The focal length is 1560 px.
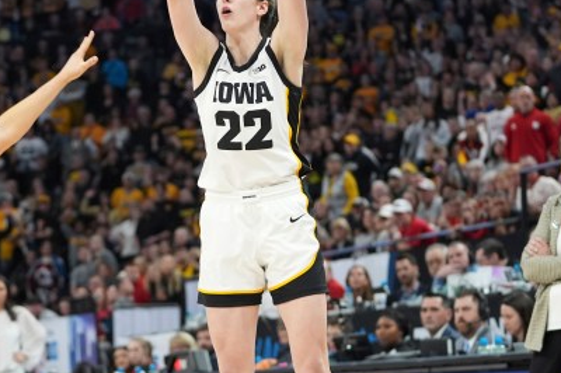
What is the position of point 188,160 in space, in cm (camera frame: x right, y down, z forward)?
(-142, -40, 2410)

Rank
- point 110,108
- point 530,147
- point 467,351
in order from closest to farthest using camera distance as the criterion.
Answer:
point 467,351
point 530,147
point 110,108

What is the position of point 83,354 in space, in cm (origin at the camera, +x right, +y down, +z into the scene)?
(-222, 189, 1745)

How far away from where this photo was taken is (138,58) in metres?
28.2

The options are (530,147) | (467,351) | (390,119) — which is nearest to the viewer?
(467,351)

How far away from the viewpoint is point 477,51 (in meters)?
21.8

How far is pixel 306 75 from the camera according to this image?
24072 mm

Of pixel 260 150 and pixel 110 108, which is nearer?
pixel 260 150

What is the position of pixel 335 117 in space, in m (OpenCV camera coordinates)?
(0.79, -0.99, 22.27)

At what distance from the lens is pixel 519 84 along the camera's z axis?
18.7 meters

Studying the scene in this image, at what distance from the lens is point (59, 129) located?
26988mm

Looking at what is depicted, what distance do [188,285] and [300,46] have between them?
435 inches

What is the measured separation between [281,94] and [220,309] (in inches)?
37.6

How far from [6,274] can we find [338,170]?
6.42 meters

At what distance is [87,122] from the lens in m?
26.6

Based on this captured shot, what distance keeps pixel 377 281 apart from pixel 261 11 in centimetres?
847

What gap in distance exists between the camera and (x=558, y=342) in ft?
28.0

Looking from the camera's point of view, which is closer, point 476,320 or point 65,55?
point 476,320

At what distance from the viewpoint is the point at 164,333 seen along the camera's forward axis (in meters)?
16.7

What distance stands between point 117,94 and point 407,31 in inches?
234

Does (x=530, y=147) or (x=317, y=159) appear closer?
(x=530, y=147)

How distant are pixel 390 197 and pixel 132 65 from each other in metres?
11.6

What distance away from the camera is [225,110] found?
21.9ft
